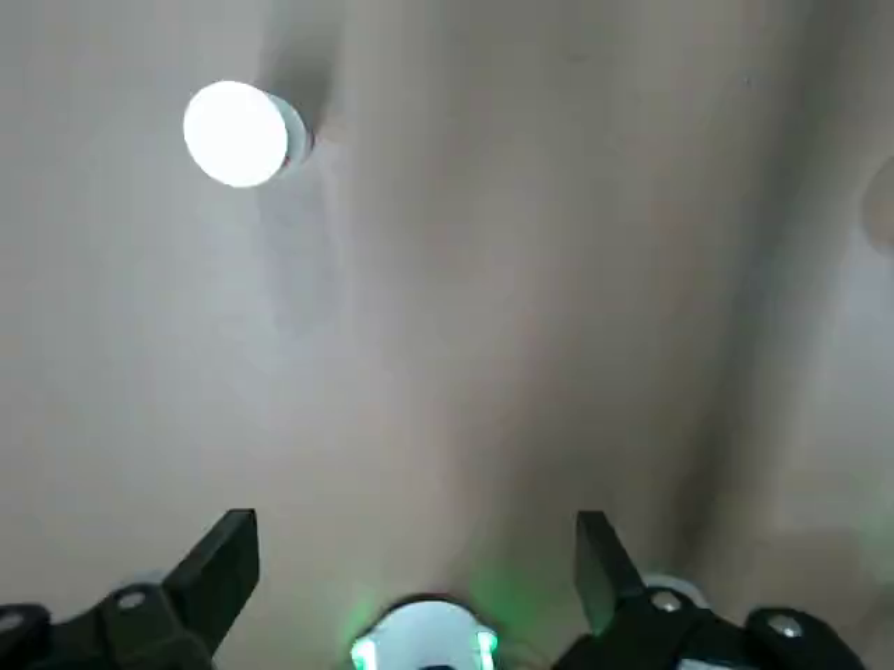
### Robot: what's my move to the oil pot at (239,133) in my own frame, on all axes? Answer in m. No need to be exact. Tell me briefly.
0.12 m left, 0.15 m up and 0.18 m forward to reach the oil pot at (239,133).

